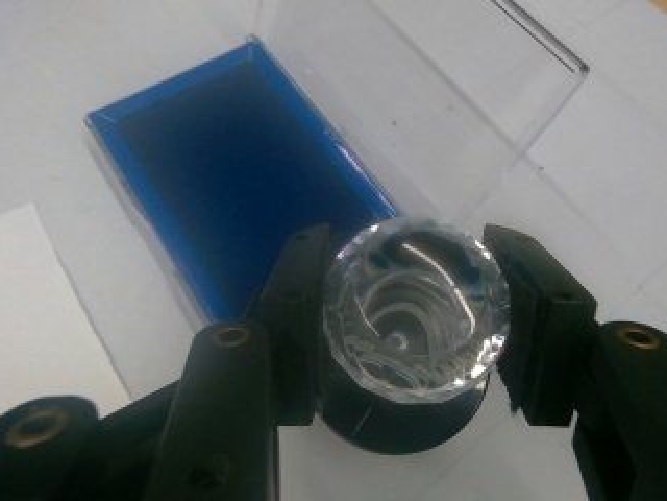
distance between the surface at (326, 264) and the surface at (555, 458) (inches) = 5
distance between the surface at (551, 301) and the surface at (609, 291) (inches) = 5
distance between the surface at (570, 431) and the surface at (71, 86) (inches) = 11
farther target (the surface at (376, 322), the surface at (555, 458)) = surface at (555, 458)
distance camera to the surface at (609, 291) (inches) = 7
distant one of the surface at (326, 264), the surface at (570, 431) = surface at (570, 431)
